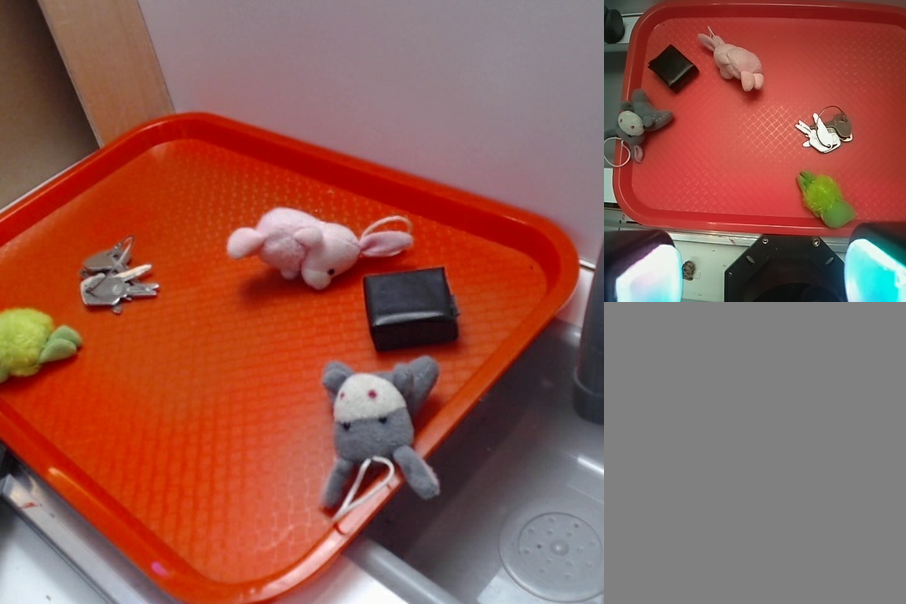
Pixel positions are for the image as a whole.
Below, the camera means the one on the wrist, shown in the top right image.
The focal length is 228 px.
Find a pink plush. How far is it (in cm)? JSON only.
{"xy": [734, 60], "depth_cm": 27.4}
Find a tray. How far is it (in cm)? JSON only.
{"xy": [753, 193], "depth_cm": 29.0}
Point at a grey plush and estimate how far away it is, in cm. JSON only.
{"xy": [636, 121], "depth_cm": 27.1}
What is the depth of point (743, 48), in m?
0.306
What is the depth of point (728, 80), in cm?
30.3
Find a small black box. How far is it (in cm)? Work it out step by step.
Location: (673, 66)
Edge pixels: (659, 54), (688, 82)
Apparent span = √((688 − 659)² + (82 − 54)²) = 40 px
True span ≈ 5.5 cm
Depth = focal length × true span ÷ apparent span = 228 × 5.5 ÷ 40 = 31.4 cm
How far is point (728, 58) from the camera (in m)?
0.276
